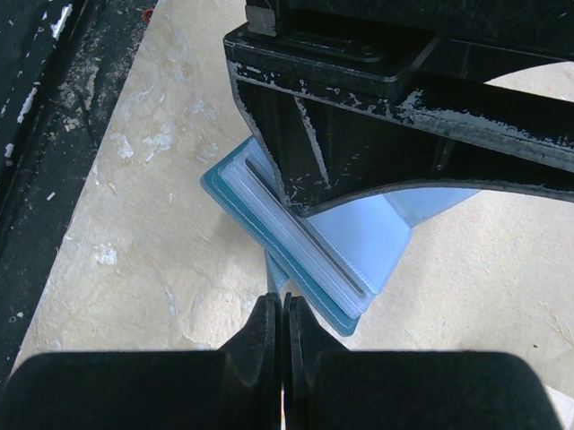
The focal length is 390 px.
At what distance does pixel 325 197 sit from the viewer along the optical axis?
152 mm

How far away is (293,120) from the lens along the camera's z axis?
13.0 cm

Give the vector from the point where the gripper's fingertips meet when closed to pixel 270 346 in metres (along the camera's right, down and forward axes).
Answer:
(-0.002, -0.008, -0.058)

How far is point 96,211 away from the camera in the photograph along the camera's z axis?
0.203 meters

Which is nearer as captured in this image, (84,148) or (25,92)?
(25,92)

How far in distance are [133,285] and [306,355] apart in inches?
5.98

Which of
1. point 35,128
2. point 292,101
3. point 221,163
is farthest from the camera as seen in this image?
point 35,128

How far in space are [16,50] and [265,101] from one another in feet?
0.500

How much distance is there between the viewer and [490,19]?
7.6 centimetres

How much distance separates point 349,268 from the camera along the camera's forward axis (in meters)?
0.188

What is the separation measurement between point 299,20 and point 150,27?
0.454 feet

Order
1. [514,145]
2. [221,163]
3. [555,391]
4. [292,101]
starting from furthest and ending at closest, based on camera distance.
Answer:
[555,391]
[221,163]
[292,101]
[514,145]

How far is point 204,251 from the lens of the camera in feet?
0.702

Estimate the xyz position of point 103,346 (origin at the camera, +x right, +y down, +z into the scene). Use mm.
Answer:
(-97, 69, 204)

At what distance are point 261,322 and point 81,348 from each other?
0.145 meters

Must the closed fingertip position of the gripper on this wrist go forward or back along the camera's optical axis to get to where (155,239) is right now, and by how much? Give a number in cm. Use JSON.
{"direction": "forward", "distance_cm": 6.3}

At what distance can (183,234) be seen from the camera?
0.212 meters

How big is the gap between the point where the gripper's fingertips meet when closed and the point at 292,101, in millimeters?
77

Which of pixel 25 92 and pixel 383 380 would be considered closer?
pixel 383 380

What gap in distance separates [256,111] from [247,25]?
0.083 ft

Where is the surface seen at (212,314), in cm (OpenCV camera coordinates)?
(-4.1, 5.5, 21.5)

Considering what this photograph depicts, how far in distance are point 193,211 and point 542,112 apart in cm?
16.9

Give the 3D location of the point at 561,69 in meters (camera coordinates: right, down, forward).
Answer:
(0.187, -0.099, 0.261)

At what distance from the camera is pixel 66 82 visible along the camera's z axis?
0.215 metres

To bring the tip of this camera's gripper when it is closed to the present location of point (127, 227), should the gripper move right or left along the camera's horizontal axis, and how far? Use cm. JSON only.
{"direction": "left", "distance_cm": 8.3}

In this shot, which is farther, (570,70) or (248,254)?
(570,70)

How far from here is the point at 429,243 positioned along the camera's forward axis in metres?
0.242
